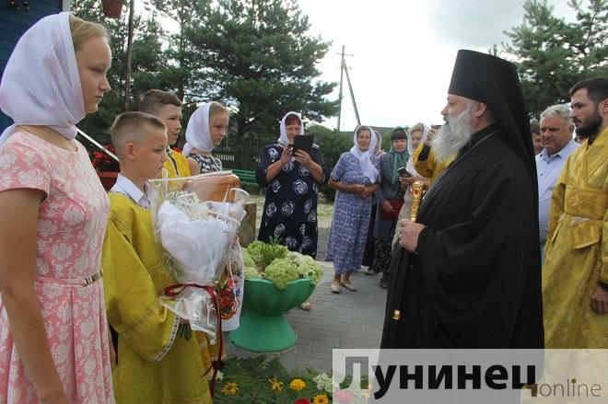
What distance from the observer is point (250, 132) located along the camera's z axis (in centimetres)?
2402

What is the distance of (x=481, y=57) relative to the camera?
2299 millimetres

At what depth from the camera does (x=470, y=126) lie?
2.39 m

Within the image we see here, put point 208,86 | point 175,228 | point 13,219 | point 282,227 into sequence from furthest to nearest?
point 208,86 → point 282,227 → point 175,228 → point 13,219

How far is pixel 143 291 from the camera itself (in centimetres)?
202

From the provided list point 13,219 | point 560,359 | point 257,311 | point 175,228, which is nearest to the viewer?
point 13,219

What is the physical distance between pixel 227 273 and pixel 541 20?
2155cm

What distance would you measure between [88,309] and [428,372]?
5.42 ft

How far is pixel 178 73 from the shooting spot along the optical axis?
22078mm

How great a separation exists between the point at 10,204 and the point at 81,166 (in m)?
0.33

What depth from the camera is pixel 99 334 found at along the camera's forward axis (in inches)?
65.3

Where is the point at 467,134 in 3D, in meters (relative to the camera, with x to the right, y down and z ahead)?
(0.85, -0.35, 2.39)

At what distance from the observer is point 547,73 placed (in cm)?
1859

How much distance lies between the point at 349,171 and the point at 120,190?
3900 millimetres

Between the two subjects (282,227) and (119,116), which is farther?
(282,227)

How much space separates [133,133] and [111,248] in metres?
0.57

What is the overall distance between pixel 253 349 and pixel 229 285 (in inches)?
67.4

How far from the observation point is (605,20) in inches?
736

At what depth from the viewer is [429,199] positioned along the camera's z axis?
95.7 inches

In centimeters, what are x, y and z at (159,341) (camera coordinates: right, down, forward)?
(-64, 62, 205)

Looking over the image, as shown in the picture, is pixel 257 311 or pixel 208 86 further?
pixel 208 86

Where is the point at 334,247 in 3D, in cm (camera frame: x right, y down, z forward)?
(40, 58, 593)

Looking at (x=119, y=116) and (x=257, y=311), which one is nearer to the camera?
(x=119, y=116)
